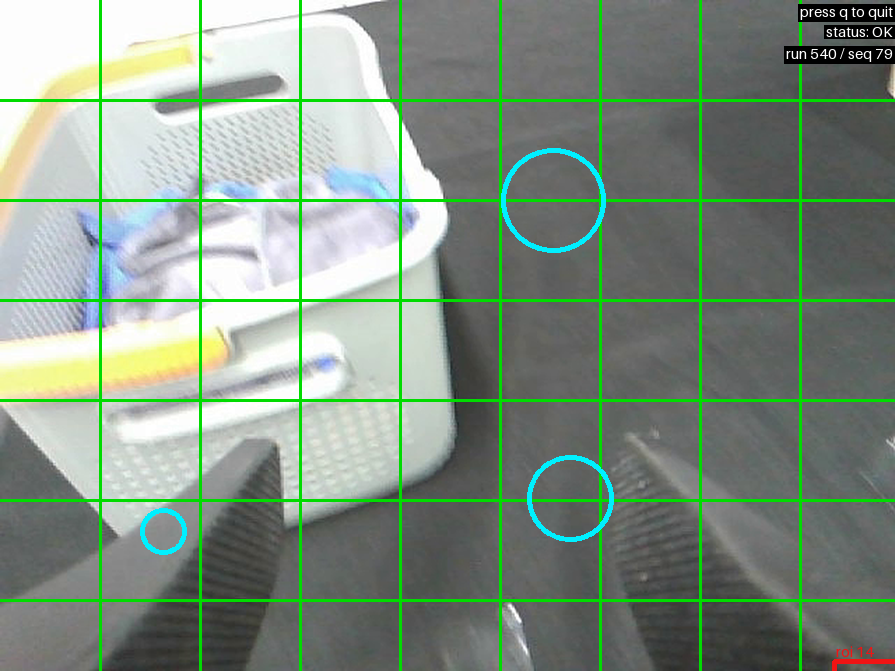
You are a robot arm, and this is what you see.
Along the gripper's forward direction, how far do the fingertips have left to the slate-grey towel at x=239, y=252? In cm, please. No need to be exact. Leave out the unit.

36

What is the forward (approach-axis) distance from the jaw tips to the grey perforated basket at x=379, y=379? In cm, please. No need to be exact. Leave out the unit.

24

